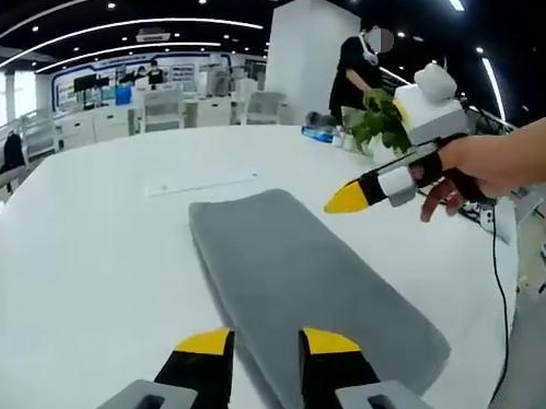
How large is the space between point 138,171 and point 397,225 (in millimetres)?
597

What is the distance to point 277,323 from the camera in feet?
0.66

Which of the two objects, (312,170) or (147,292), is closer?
(147,292)

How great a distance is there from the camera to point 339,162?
724 millimetres

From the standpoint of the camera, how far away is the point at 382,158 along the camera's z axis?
79.6cm

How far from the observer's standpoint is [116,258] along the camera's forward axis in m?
0.25

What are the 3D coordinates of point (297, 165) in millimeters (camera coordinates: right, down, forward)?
(65, -107, 632)

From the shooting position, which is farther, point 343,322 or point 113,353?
point 343,322

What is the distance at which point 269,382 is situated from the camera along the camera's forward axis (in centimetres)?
14.6

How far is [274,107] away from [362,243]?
109.23 inches

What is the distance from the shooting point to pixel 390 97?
668mm

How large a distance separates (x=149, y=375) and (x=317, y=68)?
3676 mm

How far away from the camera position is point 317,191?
492 mm

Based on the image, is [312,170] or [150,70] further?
[150,70]

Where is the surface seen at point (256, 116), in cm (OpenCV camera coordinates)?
(-20.2, -108.4, 270.7)

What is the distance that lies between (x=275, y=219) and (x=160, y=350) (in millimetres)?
255

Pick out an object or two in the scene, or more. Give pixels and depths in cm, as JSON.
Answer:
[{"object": "green plant", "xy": [380, 121], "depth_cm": 68.1}, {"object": "white tabletop", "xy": [86, 255], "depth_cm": 24.1}, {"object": "grey towel", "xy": [311, 282], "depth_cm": 25.4}]

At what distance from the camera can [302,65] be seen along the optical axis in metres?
2.97
